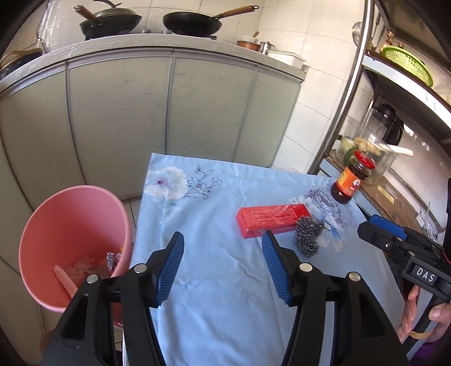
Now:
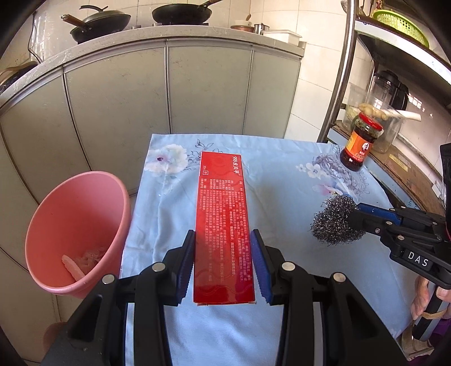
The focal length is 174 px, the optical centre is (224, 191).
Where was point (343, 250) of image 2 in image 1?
hidden
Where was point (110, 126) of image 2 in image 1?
[107, 132]
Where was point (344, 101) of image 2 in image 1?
[340, 132]
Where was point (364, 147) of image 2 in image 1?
[355, 183]
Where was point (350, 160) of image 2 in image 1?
[340, 193]
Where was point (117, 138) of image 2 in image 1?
[112, 144]
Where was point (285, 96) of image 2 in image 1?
[281, 118]
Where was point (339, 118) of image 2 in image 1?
[333, 148]
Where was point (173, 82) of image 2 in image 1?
[174, 95]
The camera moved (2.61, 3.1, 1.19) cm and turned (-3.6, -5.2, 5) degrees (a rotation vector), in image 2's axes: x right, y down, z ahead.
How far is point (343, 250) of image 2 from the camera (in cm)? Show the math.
Same point in image 1: hidden, so can't triangulate
Depth by eye ≈ 19.5 cm
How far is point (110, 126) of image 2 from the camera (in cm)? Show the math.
Same point in image 1: (107, 132)
Lens distortion: too large to triangulate
Depth by eye ≈ 53.8 cm
